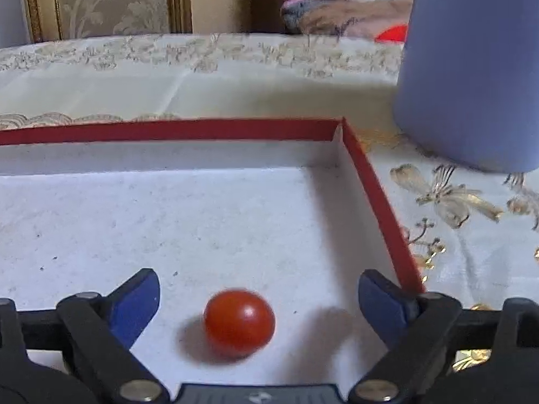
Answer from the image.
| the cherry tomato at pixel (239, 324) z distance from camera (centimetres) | 12.7 |
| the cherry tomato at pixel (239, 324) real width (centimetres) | 2.7 |
